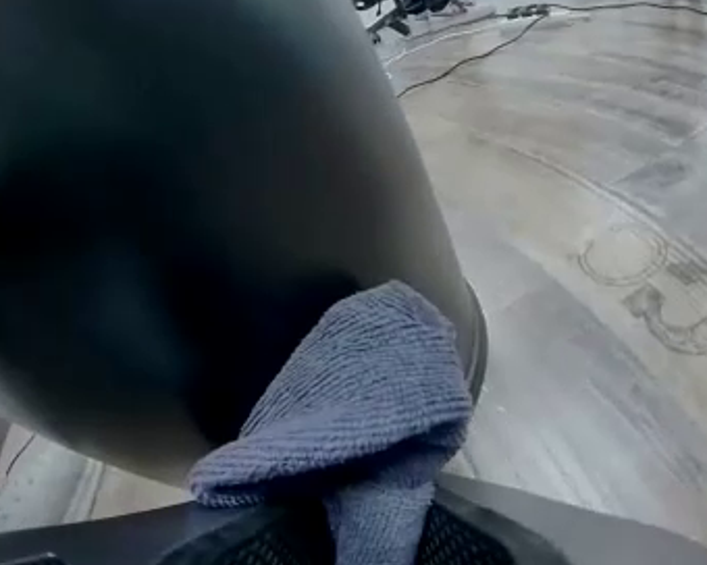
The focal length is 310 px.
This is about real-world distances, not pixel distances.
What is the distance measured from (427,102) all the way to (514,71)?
0.545ft

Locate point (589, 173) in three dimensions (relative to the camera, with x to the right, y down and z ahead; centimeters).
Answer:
(20.1, -9.9, 22.8)

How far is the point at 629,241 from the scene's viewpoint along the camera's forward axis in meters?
0.169

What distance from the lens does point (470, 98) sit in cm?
45.3

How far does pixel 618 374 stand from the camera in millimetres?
125

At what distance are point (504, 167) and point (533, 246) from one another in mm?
122

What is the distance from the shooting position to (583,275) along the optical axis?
172mm

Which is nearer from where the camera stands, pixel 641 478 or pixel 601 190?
pixel 641 478

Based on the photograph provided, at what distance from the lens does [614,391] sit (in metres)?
0.121

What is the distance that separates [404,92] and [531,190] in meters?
0.503

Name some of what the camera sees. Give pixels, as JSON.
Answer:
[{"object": "blue-grey cloth", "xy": [356, 412]}]

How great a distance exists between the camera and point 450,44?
839 millimetres

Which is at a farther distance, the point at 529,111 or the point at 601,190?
the point at 529,111

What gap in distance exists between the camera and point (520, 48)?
0.558 meters

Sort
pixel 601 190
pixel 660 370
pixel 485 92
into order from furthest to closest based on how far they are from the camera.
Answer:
1. pixel 485 92
2. pixel 601 190
3. pixel 660 370

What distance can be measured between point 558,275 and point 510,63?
1.818 ft

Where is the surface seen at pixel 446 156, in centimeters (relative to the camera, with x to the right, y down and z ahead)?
(10.7, -15.0, 35.3)

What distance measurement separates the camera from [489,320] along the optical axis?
186 mm
